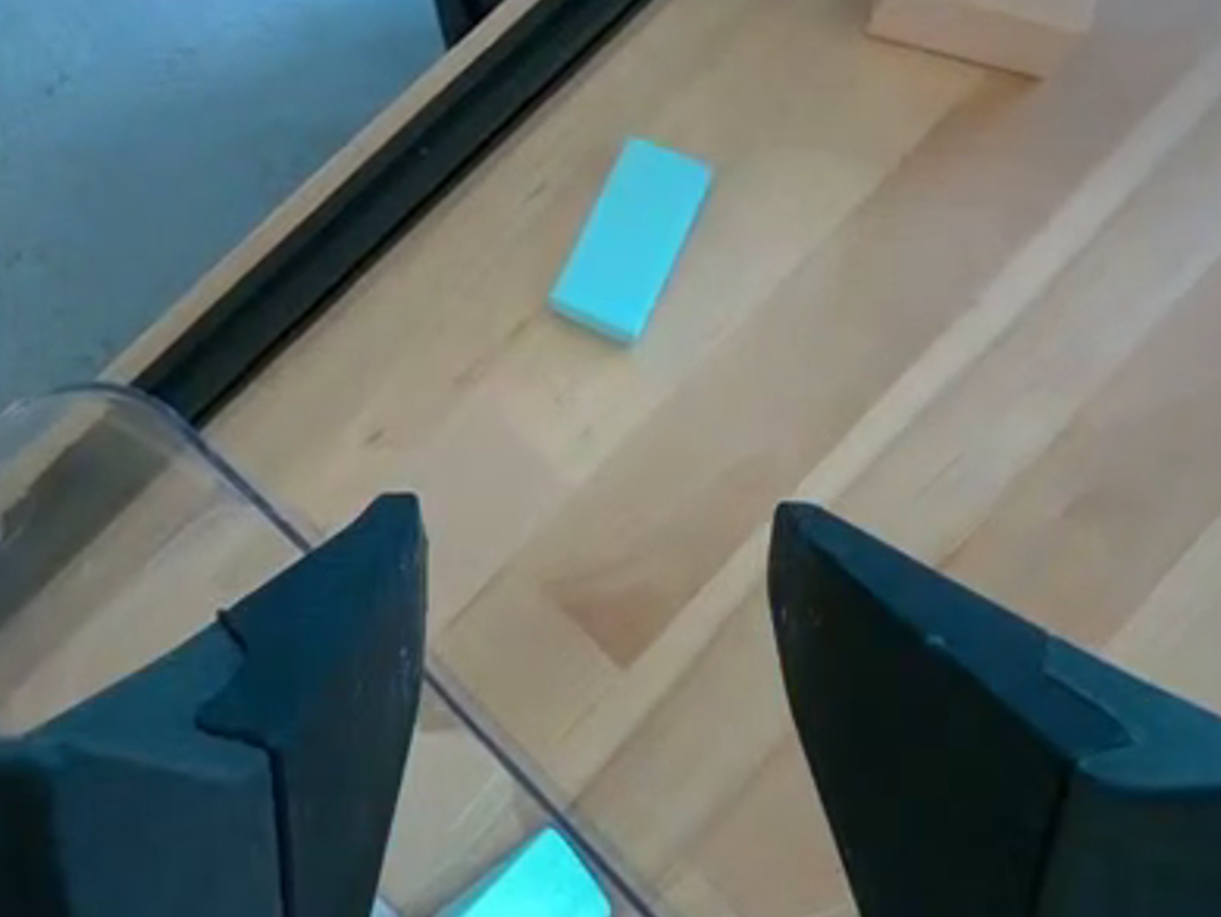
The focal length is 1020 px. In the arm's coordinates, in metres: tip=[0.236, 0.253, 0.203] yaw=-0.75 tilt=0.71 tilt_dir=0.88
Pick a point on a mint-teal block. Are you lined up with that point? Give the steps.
Mint-teal block: at (630, 239)
Spot straight below the gripper: (581, 676)
Gap right in the picture: about 0.020 m
Gap up in the picture: about 0.132 m
Picture right, in the arm's axes = (cos(yaw), sin(yaw)) = (cos(-0.75), sin(-0.75)) = (0.732, -0.682)
Picture up, in the arm's axes = (-sin(yaw), cos(yaw)) = (0.682, 0.732)
Move = gap right * picture right + gap up * picture up = 0.020 * (0.732, -0.682) + 0.132 * (0.682, 0.732) = (0.105, 0.083) m
Target = tip + move = (0.236, 0.253) + (0.105, 0.083) = (0.341, 0.336) m
Length of the move = sqrt(0.105^2 + 0.083^2) = 0.134 m
Lined up (within 0.02 m)? 0.134 >= 0.02, so no
